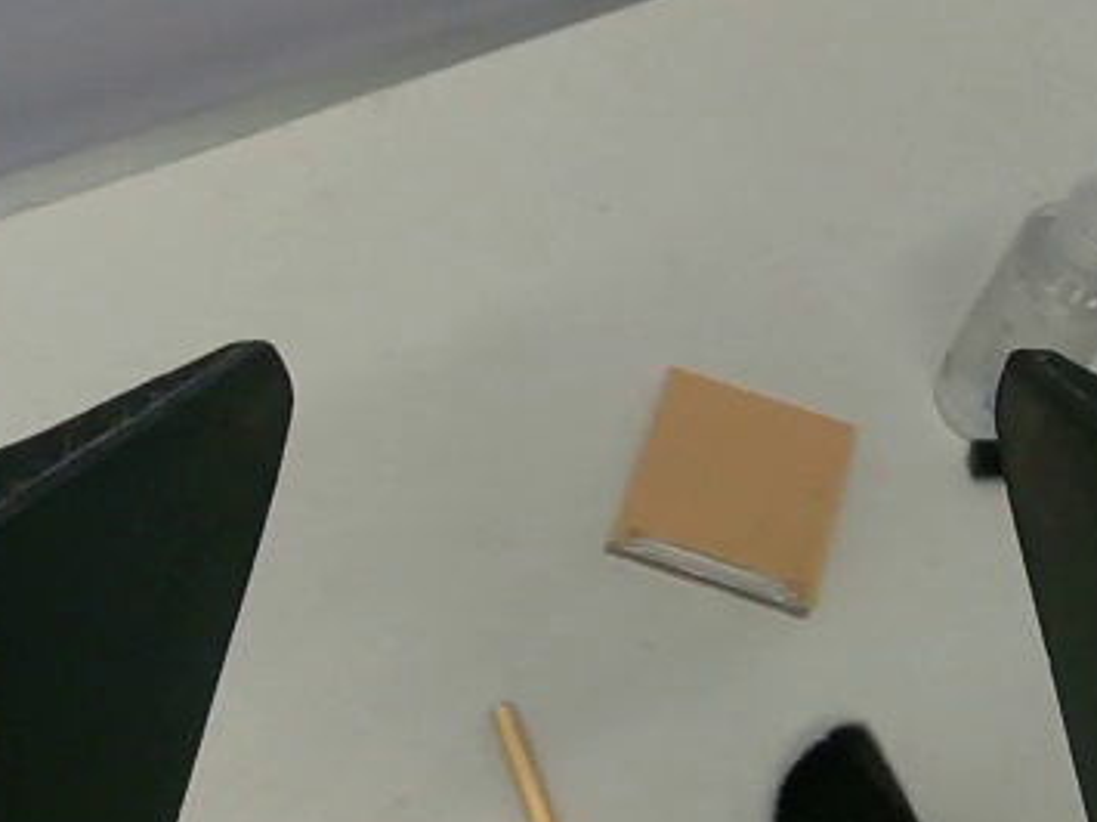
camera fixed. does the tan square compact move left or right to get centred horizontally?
left
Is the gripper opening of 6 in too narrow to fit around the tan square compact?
No.
